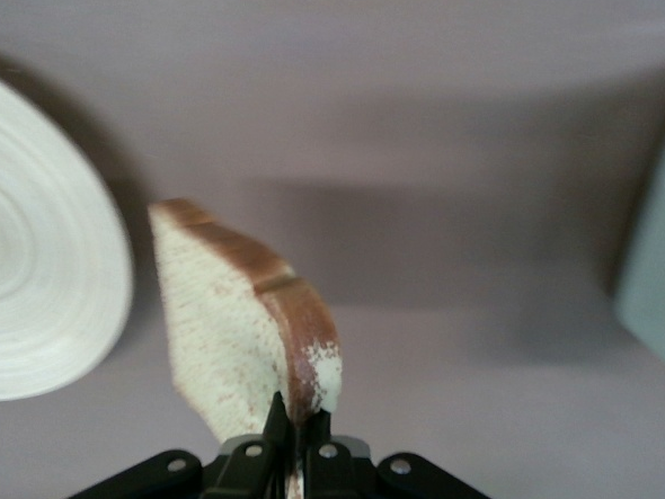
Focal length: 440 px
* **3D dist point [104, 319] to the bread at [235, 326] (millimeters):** 260
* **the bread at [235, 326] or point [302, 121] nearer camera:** bread at [235, 326]
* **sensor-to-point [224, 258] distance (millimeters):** 153
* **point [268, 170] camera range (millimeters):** 348
